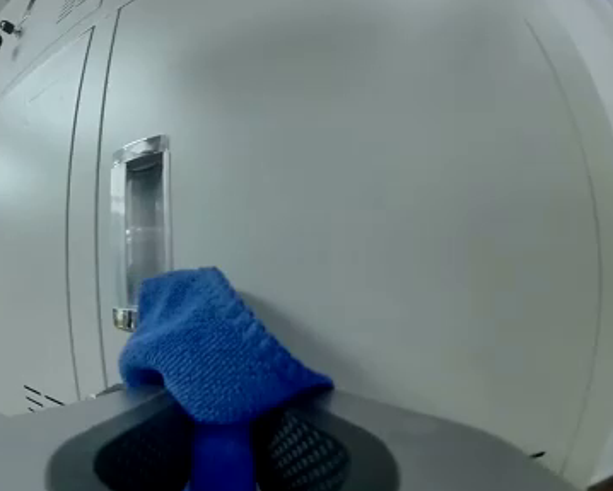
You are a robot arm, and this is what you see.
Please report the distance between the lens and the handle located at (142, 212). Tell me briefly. About 116 millimeters.
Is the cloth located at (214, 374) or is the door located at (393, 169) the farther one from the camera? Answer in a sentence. The door is the farther one.
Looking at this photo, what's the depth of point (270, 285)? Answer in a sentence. It's about 108 millimeters away.
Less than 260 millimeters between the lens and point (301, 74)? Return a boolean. true
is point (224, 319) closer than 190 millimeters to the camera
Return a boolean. true
